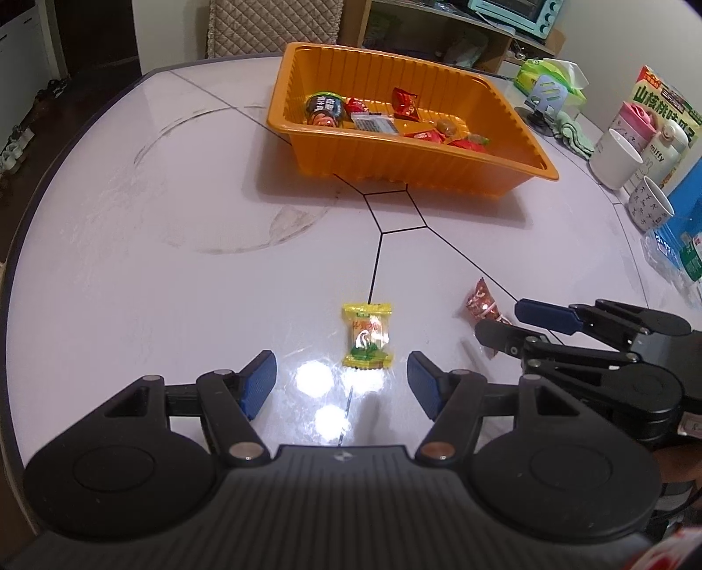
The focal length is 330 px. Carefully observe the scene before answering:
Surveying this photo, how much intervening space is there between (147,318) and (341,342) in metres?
0.137

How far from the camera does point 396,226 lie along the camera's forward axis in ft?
0.902

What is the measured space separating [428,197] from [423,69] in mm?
198

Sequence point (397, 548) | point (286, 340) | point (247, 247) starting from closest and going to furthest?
point (397, 548)
point (286, 340)
point (247, 247)

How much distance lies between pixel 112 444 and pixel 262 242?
0.204 meters

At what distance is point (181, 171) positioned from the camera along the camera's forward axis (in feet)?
0.889

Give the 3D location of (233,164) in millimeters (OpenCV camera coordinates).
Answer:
(-104, -106, 284)

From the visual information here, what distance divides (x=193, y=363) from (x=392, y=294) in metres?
0.148

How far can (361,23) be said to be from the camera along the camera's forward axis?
75.4 cm

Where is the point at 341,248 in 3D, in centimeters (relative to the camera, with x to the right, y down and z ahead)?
(-0.1, -2.2, 25.3)

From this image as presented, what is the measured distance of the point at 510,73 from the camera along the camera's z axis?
3.311 ft

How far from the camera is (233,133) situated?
31.0 centimetres

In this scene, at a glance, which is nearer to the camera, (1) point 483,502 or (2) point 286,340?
(1) point 483,502

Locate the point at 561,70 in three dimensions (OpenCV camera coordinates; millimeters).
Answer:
(456, -433, 464)

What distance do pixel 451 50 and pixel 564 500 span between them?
1.530 meters

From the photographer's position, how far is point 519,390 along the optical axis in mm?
83

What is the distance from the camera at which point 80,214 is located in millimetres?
229

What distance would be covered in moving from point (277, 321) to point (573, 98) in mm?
701

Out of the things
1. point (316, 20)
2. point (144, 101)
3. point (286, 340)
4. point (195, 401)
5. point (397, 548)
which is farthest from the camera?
point (316, 20)

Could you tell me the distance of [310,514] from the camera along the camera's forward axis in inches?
1.71

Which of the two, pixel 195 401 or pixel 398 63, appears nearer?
pixel 195 401

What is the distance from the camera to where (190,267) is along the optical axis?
223 mm

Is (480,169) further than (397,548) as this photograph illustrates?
Yes
